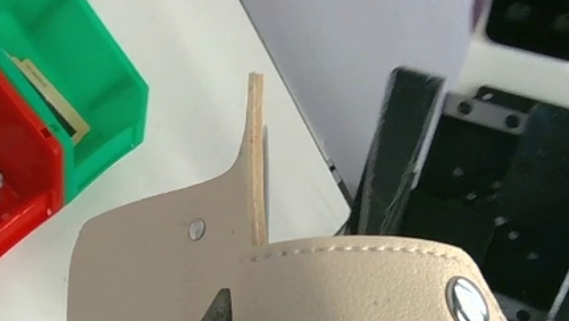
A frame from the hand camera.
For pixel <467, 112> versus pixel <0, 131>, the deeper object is pixel <0, 131>.
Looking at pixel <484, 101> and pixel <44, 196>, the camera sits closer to pixel <484, 101>.
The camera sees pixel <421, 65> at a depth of 33.5 inches.
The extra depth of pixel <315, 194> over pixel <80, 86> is 11.5 inches.
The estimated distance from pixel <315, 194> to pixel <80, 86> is 15.6 inches.
